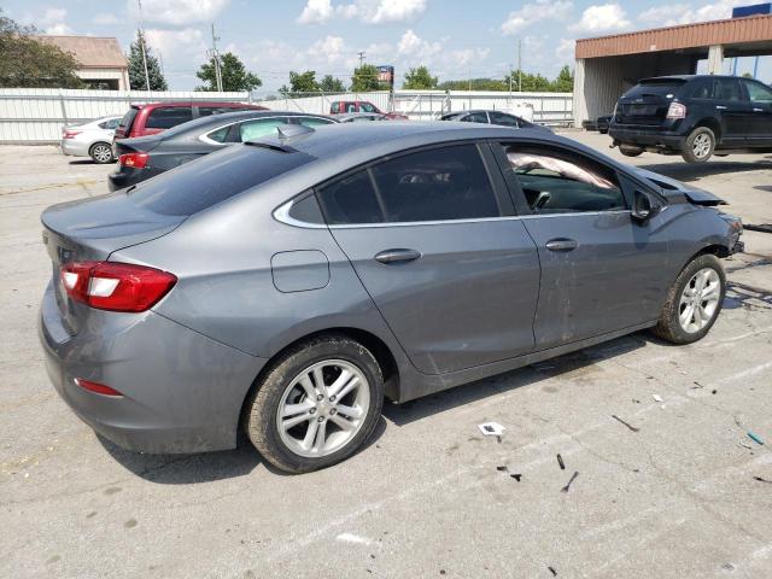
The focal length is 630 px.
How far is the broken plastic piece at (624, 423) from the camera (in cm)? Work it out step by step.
Endpoints: (611, 415), (639, 431)
Physical span ≈ 18.0 cm
Span in pixels = √((639 - 611)² + (431 - 415)²) = 32 px
Distance from the camera = focal length × physical span / span in pixels = 630 × 18.0 / 32 = 354.4 cm
